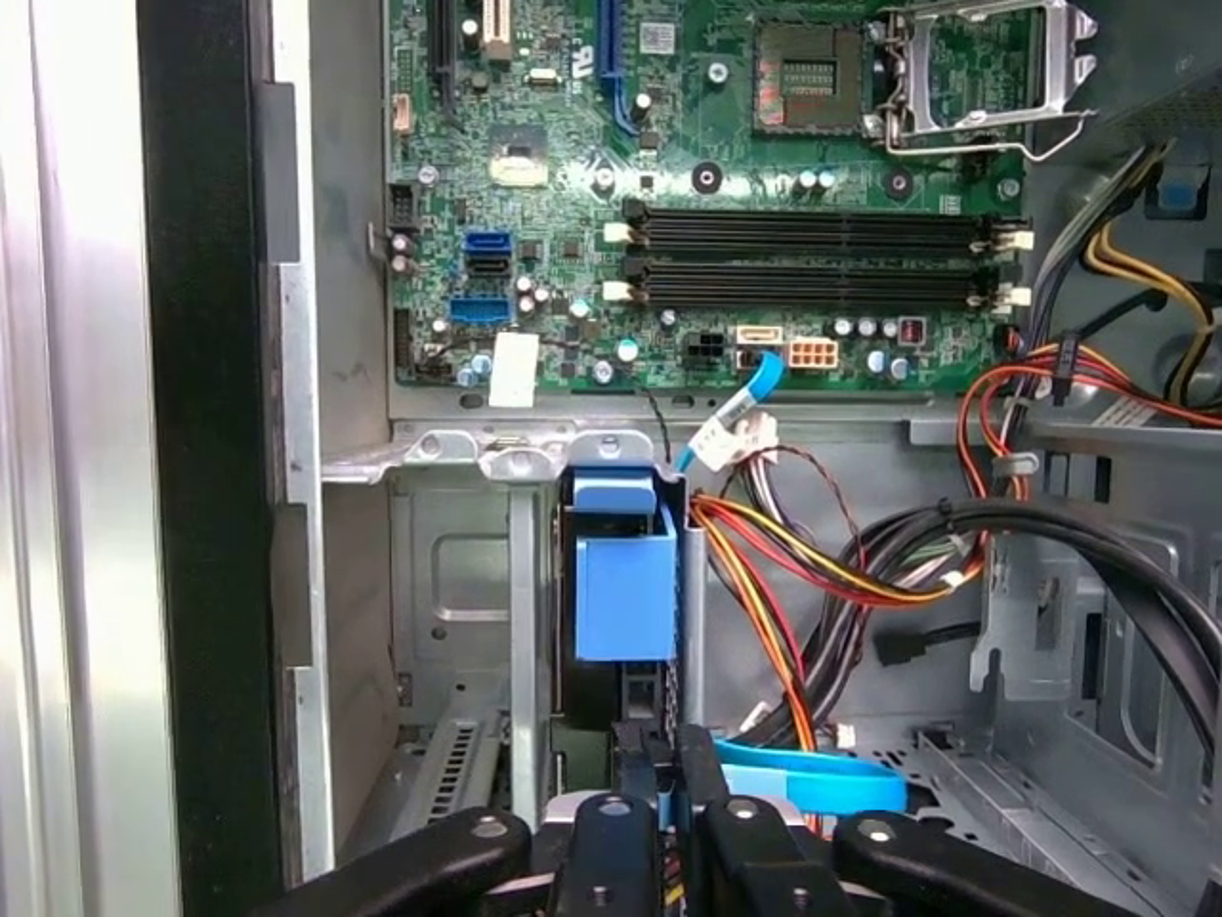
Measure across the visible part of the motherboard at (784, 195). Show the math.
Actual size: about 24.4 cm
Opposite edges: (388, 195), (1020, 195)
Size in pixels = 1020 - 388 = 632 px
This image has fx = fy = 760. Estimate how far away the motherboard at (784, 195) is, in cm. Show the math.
Distance from the camera = focal length * actual size / size in pixels = 760 * 24.4 / 632 = 29.3 cm
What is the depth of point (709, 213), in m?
0.287
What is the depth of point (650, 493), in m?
0.152
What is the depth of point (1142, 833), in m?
0.235
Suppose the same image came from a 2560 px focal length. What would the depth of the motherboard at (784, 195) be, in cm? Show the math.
Distance from the camera = focal length * actual size / size in pixels = 2560 * 24.4 / 632 = 98.8 cm
